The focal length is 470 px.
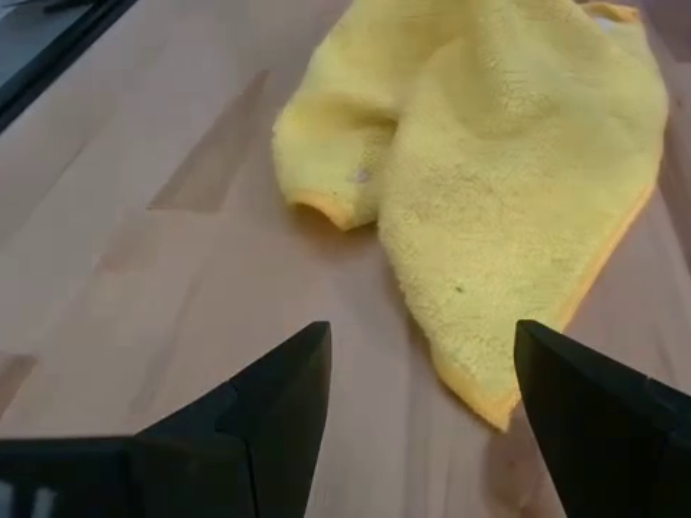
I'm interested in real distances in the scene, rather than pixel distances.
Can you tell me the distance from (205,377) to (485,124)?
13.8 cm

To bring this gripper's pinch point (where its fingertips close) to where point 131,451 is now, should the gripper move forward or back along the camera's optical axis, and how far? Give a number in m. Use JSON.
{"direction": "back", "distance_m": 0.071}

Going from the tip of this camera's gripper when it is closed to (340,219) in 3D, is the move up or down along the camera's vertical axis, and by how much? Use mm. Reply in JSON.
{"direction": "up", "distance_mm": 34}

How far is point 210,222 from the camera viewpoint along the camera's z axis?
192 millimetres

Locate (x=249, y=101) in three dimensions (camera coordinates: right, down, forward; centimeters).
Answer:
(-4.8, -8.1, 24.4)

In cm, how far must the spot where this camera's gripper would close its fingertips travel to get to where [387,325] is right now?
4.7

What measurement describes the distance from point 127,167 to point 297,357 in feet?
0.56

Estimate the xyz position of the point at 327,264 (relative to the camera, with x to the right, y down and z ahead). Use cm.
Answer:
(-0.6, 0.2, 17.3)

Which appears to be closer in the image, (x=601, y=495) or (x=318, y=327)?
(x=601, y=495)

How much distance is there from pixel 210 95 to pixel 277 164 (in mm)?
86

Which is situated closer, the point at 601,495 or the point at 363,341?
the point at 601,495

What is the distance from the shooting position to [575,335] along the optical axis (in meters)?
0.15

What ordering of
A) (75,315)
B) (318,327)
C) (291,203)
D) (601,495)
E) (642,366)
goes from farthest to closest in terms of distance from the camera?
(291,203), (75,315), (642,366), (318,327), (601,495)

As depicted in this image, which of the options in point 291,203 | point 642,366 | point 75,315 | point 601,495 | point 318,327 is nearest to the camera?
point 601,495

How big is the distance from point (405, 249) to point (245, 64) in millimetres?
169

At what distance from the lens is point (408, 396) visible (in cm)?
13.9

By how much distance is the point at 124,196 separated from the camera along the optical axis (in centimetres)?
20.6

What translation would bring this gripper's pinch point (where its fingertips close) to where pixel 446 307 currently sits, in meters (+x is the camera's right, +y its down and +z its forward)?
(0.014, -0.003, 0.040)

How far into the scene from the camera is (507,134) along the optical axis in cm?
18.0

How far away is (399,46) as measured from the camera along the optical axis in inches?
8.26

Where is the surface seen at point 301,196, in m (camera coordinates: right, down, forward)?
(-0.016, -0.024, 0.180)

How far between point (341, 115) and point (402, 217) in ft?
0.21

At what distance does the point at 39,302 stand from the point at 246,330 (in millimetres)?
79

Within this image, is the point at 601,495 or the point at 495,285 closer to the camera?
the point at 601,495

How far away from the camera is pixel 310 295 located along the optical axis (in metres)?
0.17

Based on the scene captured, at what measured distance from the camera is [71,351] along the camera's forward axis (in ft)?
0.53

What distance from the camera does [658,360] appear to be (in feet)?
0.45
